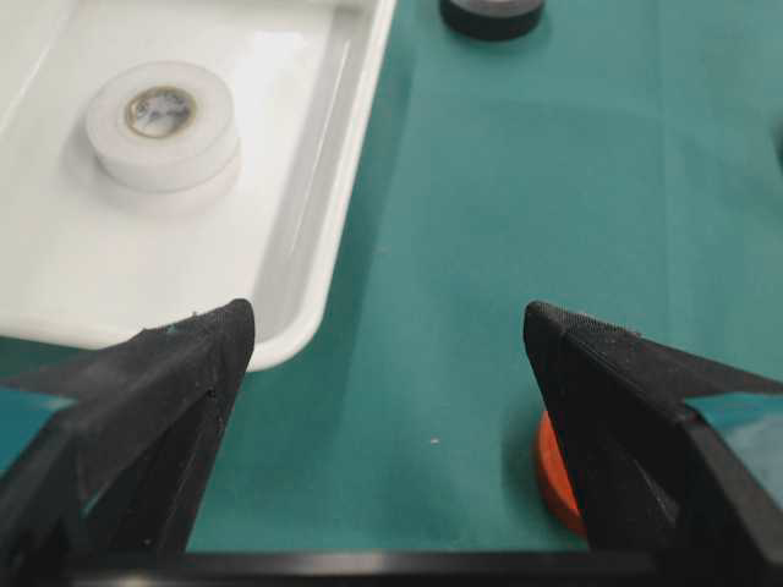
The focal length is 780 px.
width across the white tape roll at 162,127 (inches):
2.9
